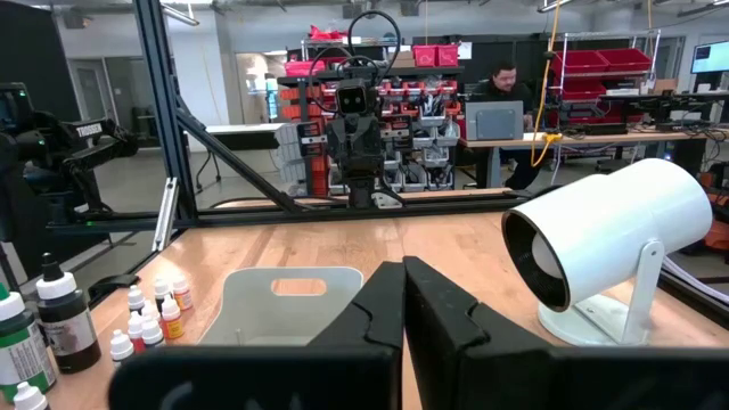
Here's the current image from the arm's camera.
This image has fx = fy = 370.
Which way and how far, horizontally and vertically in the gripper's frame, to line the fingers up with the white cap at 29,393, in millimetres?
Left 268 millimetres, then down 176 millimetres.
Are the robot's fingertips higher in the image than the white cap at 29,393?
Yes.
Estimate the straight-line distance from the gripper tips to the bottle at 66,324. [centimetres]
38.7 centimetres.
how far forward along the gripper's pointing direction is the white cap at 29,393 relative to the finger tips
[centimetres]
11.9 centimetres.
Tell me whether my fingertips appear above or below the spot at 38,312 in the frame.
Above.
